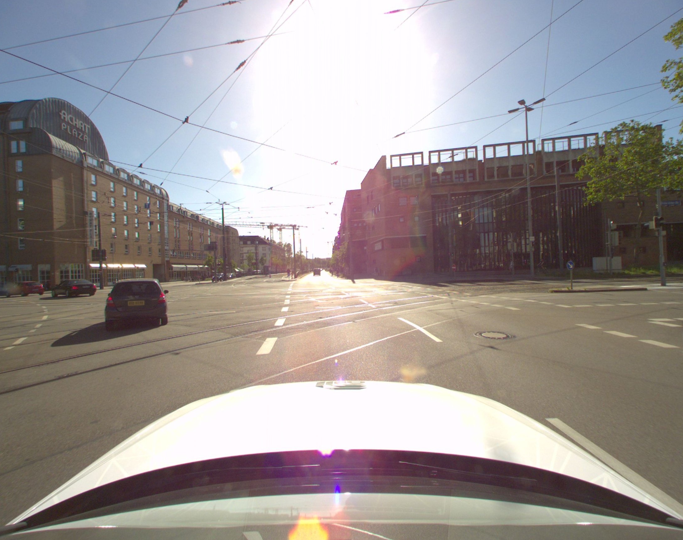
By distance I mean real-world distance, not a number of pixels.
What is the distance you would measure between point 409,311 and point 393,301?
3.51 m

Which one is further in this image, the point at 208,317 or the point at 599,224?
the point at 599,224

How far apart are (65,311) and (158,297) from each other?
10.3m

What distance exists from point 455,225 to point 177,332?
4641 centimetres

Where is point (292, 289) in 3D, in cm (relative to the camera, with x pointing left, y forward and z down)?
(409, 2480, 157)

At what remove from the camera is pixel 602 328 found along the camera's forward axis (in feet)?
22.1

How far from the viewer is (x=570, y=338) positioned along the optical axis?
5.96m

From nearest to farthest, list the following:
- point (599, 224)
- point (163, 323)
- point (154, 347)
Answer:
point (154, 347)
point (163, 323)
point (599, 224)

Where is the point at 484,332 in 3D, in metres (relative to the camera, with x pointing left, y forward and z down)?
(-3.08, 6.59, 1.33)

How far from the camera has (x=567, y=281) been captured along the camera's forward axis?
2038cm

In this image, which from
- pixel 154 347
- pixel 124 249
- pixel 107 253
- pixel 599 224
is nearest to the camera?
pixel 154 347

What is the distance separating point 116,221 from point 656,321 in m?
68.9

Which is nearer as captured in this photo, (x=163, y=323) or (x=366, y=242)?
(x=163, y=323)

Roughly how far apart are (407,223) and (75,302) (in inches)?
1691

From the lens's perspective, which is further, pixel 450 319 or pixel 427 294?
pixel 427 294

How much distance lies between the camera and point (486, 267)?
151 ft

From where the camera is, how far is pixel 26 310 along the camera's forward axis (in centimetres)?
1598

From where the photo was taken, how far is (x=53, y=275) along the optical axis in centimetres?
4207

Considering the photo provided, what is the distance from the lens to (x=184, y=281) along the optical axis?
73950 millimetres

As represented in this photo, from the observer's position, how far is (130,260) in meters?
58.6

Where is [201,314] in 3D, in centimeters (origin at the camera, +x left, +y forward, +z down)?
(561, 1199, 174)

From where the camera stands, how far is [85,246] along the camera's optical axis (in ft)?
156

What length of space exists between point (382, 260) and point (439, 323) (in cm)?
4646
